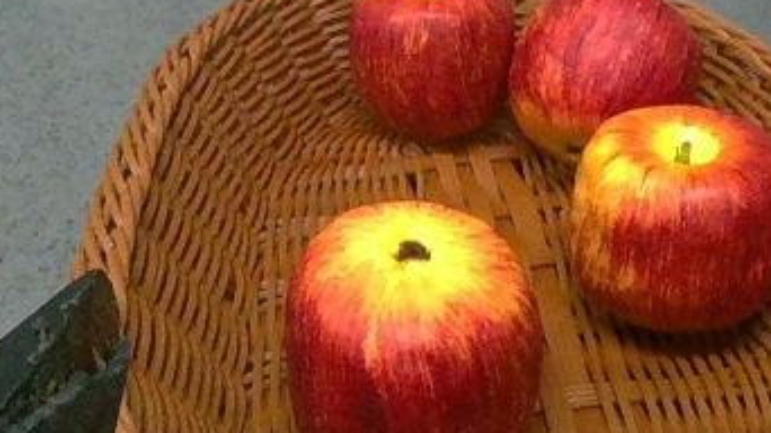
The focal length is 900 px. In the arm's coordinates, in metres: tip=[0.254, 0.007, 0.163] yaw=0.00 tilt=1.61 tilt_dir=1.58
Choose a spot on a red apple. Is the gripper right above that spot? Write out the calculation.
Red apple: at (411, 307)
Where the gripper would land: below the picture
Gap right in the picture ≈ -0.004 m
Gap up in the picture ≈ 0.085 m
Picture right, in the arm's axes = (cos(yaw), sin(yaw)) = (cos(0.00), sin(0.00)) = (1.000, 0.000)
Picture up, in the arm's axes = (-sin(yaw), cos(yaw)) = (0.000, 1.000)
Move = gap right × picture right + gap up × picture up = -0.004 × (1.000, 0.000) + 0.085 × (0.000, 1.000) = (-0.004, 0.085) m
New position = tip + move = (0.254, 0.007) + (-0.004, 0.085) = (0.250, 0.092) m
Length of the move = √((-0.004)² + 0.085²) = 0.085 m
Lined up (within 0.02 m)? 0.085 ≥ 0.02, so no
